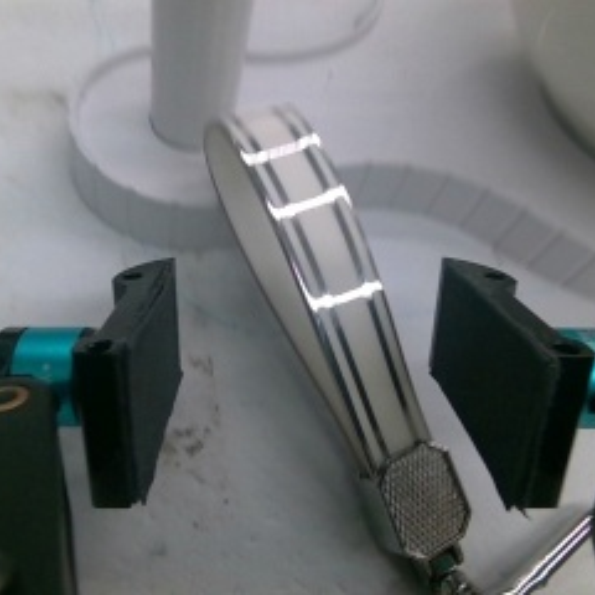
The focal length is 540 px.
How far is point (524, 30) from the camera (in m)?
0.141
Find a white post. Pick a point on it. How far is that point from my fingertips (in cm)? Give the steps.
Where the fingertips would meet: at (306, 333), depth ≈ 11.4 cm
White post: at (199, 28), depth ≈ 10.4 cm
Ahead = object depth - fingertip depth = 10.4 - 11.4 = -1.0 cm
Right of the fingertips ≈ -2.1 cm
Down from the fingertips ≈ -5.9 cm
Distance = √(ahead² + right² + down²) = √((-1.0)² + (-2.1)² + (-5.9)²) = 6.3 cm
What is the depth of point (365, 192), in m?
0.141
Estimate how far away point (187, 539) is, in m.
0.096
